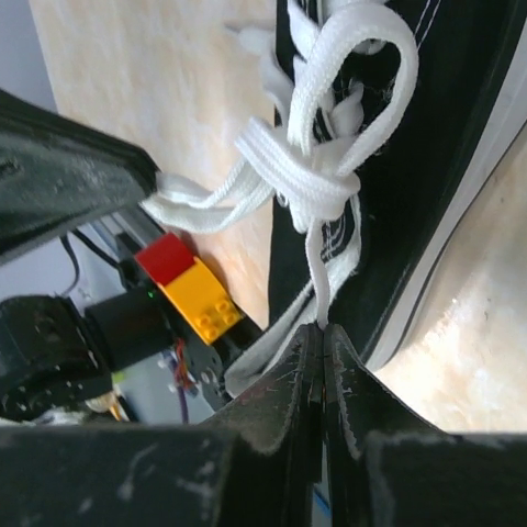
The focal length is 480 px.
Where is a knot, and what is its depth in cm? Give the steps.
Position in the image: (316, 189)
Endpoints: (270, 186), (336, 138)
Size in pixels = √((336 − 270)² + (186 − 138)²) = 82 px
True size ≈ 2.0 cm
Depth = focal length × true size ÷ size in pixels = 480 × 2.0 ÷ 82 = 11.7 cm
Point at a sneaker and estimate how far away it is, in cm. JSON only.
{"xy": [407, 81], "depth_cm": 10.8}
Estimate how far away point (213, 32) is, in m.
0.230
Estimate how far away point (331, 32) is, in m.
0.100
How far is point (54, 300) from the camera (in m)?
0.373
